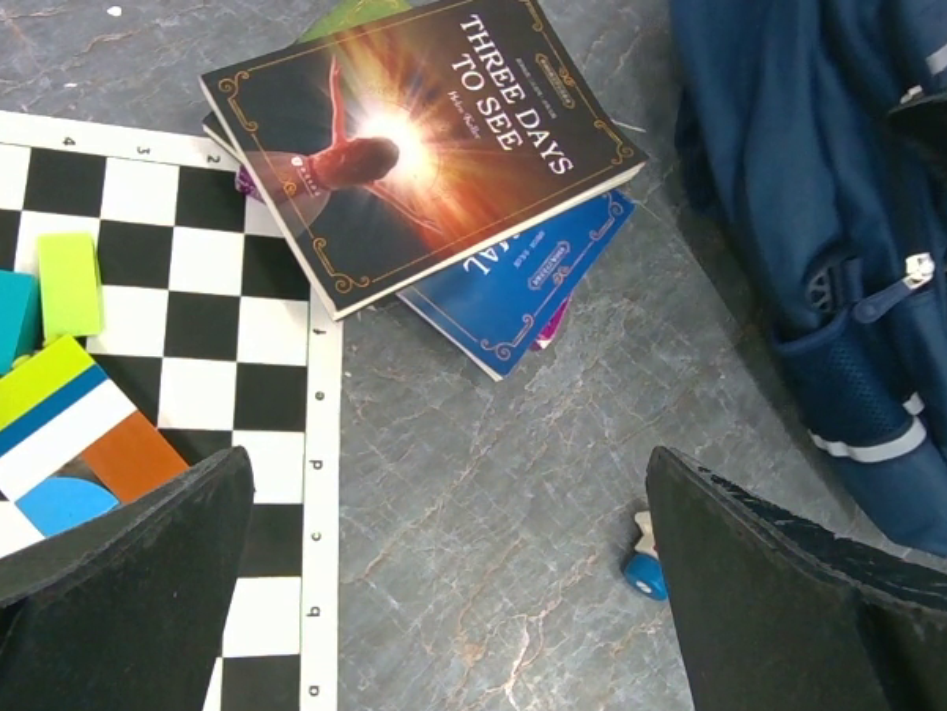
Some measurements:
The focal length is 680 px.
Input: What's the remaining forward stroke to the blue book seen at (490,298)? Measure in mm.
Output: About 193 mm along the axis.
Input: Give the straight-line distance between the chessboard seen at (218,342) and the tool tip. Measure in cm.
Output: I'd put it at 25.1 cm.
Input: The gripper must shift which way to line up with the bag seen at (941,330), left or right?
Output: From what I can see, right.
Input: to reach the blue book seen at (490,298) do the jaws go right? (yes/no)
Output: Yes.
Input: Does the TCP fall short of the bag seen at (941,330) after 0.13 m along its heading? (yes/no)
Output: Yes.
